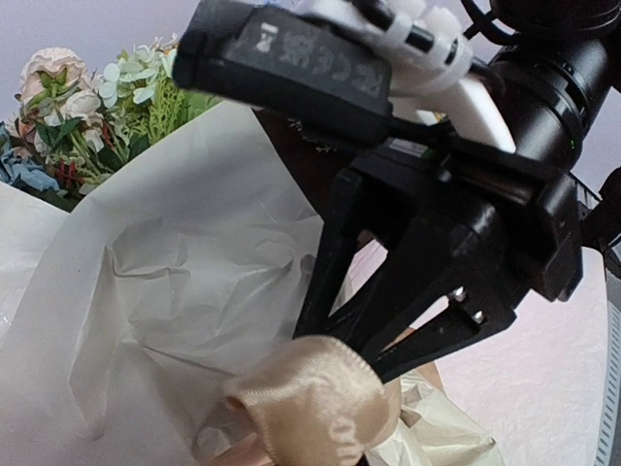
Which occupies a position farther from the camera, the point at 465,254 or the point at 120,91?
the point at 120,91

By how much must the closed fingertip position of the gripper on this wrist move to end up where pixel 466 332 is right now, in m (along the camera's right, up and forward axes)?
(0.055, 0.019, 0.020)

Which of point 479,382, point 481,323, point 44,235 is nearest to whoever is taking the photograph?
point 481,323

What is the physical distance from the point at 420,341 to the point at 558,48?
0.130 metres

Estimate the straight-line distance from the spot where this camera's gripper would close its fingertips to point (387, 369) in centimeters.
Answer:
3.5

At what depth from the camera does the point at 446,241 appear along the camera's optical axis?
8.3 cm

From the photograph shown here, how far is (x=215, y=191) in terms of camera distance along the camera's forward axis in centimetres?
24.6

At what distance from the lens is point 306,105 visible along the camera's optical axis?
0.065 metres

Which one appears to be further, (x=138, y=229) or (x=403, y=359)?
(x=138, y=229)

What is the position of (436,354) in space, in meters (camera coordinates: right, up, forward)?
(0.045, -0.042, 0.114)

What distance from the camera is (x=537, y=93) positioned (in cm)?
9.4

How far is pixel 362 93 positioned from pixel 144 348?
0.183 metres

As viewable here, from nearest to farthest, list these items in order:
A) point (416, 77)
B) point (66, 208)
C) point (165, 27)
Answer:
point (416, 77) < point (66, 208) < point (165, 27)

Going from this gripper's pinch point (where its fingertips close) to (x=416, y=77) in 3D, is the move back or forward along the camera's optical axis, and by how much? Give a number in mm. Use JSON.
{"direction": "back", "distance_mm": 23}

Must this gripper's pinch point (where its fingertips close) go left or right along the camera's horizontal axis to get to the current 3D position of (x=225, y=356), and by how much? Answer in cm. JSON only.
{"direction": "left", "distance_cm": 5.2}

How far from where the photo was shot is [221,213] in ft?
0.777

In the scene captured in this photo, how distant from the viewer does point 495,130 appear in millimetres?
82

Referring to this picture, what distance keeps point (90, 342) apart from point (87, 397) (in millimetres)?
31

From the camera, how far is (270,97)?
0.203 feet

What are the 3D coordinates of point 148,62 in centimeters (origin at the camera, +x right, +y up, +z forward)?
(-15.0, 15.9, 23.0)

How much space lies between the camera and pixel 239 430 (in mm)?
163

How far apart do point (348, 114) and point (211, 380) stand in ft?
0.537

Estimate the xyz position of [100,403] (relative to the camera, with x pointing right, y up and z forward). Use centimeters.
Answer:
(-12.0, -8.7, 13.6)

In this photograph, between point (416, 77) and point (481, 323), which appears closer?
point (416, 77)

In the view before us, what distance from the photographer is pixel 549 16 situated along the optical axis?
0.074 m

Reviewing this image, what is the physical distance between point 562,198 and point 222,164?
246 millimetres

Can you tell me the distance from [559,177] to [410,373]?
138mm
